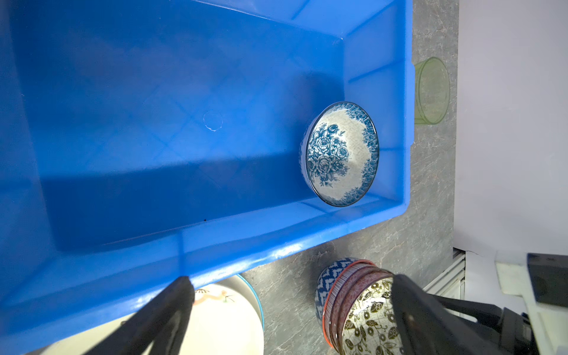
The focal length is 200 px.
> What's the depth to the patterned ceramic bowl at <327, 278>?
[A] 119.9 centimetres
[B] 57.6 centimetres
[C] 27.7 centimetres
C
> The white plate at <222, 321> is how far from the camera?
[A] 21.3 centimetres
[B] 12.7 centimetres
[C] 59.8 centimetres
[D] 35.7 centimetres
A
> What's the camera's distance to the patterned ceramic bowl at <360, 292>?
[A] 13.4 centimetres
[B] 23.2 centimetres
B
